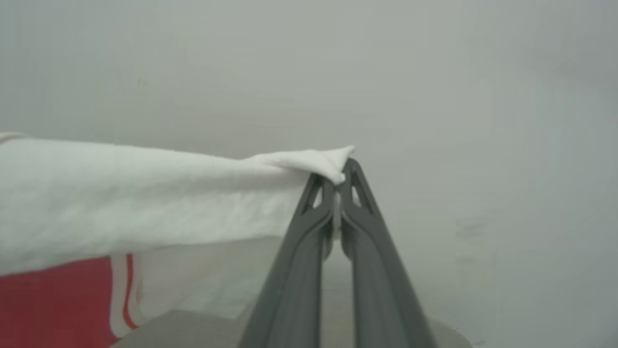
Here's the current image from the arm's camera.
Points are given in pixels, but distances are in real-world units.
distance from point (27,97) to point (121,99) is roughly 24.2 cm
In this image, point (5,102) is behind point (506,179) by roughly 14.6 cm.
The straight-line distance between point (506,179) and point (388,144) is 24.0 cm.
